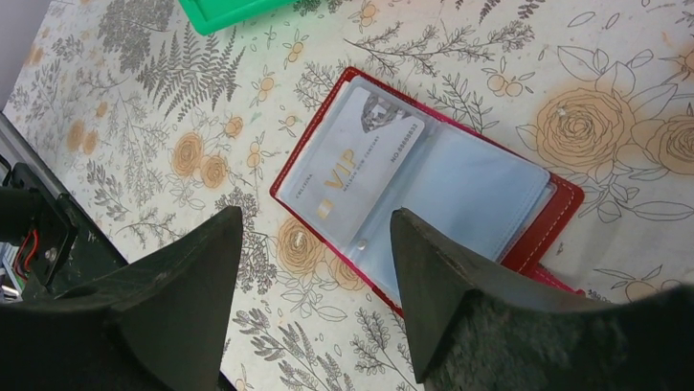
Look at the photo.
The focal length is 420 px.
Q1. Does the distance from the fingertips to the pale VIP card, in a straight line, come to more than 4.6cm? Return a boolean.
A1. true

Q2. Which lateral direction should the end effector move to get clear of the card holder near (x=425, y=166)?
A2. left

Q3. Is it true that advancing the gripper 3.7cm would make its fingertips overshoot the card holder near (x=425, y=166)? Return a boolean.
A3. false

